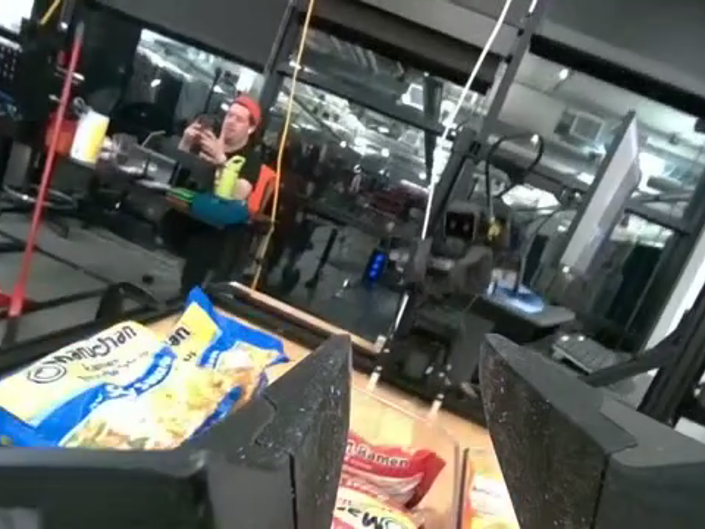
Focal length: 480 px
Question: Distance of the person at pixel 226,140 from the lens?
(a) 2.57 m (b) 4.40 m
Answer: a

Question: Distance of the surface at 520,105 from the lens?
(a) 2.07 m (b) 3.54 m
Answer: b

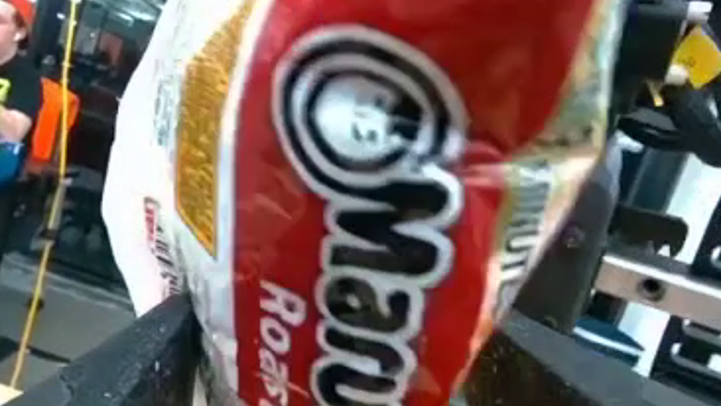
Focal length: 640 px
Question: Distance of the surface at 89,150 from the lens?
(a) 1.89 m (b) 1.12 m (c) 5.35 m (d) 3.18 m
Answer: d

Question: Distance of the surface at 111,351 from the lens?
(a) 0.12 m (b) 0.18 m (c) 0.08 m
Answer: c

